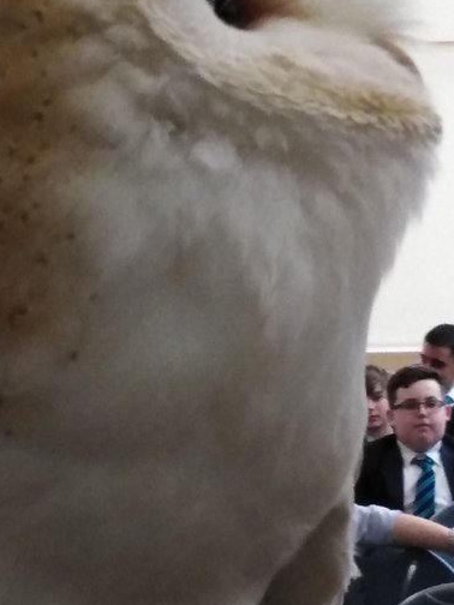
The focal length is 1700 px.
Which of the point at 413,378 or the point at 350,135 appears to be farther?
the point at 413,378

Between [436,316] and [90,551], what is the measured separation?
9445 millimetres

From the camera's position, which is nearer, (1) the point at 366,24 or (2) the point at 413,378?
(1) the point at 366,24

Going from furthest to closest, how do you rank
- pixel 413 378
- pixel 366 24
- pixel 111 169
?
pixel 413 378 > pixel 366 24 > pixel 111 169

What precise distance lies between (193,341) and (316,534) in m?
0.23

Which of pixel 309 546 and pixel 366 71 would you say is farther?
pixel 309 546

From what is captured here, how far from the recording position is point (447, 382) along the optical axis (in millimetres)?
5799

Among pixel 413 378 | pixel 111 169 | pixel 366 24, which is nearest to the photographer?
pixel 111 169

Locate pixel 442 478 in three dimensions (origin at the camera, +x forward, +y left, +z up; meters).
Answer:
(4.51, -0.57, -0.47)

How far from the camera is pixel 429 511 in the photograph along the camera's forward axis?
14.3 feet

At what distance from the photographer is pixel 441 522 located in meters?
4.14

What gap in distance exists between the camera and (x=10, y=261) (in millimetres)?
628

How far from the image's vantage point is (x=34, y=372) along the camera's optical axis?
63 centimetres

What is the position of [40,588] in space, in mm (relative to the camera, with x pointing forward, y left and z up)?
(660, 73, -112)

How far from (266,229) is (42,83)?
0.32 ft

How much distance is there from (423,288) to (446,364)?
4.22m

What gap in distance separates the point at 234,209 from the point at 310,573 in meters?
0.28

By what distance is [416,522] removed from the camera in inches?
140

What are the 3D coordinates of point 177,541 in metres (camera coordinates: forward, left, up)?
(0.66, 0.02, -0.09)

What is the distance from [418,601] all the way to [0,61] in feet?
8.52

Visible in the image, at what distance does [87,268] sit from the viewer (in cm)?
62

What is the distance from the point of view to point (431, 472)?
14.6 feet

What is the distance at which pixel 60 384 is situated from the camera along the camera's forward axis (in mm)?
624
